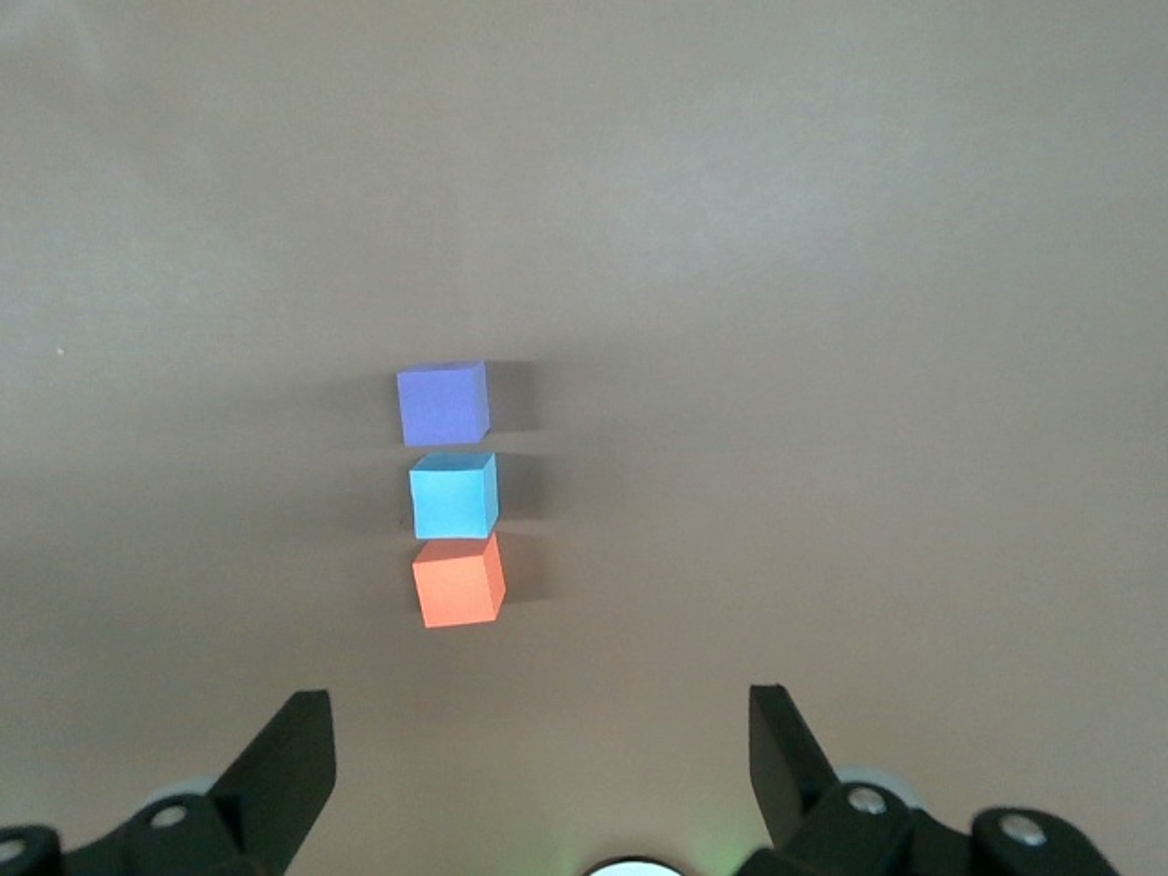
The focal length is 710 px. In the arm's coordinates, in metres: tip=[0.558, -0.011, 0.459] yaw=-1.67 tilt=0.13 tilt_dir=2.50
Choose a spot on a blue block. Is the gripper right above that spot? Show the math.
Blue block: at (444, 396)
Where the gripper would land: (605, 391)
Error right in the image ≈ -0.123 m
Error up in the image ≈ 0.006 m
Image right, in the arm's axes = (cos(yaw), sin(yaw)) = (cos(-1.67), sin(-1.67)) = (-0.099, -0.995)
Image up, in the arm's axes = (-sin(yaw), cos(yaw)) = (0.995, -0.099)
Move = error right × image right + error up × image up = -0.123 × (-0.099, -0.995) + 0.006 × (0.995, -0.099) = (0.018, 0.122) m
Target = tip + move = (0.558, -0.011) + (0.018, 0.122) = (0.576, 0.111) m
Distance to move = √(0.018² + 0.122²) = 0.123 m
Lined up (within 0.02 m)? 0.123 ≥ 0.02, so no
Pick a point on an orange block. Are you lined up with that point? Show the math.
Orange block: at (460, 583)
Where the gripper would land: (605, 391)
Error right in the image ≈ -0.121 m
Error up in the image ≈ -0.156 m
Image right, in the arm's axes = (cos(yaw), sin(yaw)) = (cos(-1.67), sin(-1.67)) = (-0.099, -0.995)
Image up, in the arm's axes = (-sin(yaw), cos(yaw)) = (0.995, -0.099)
Move = error right × image right + error up × image up = -0.121 × (-0.099, -0.995) + (-0.156) × (0.995, -0.099) = (-0.143, 0.136) m
Target = tip + move = (0.558, -0.011) + (-0.143, 0.136) = (0.415, 0.125) m
Distance to move = √((-0.143)² + 0.136²) = 0.197 m
Lined up (within 0.02 m)? 0.197 ≥ 0.02, so no
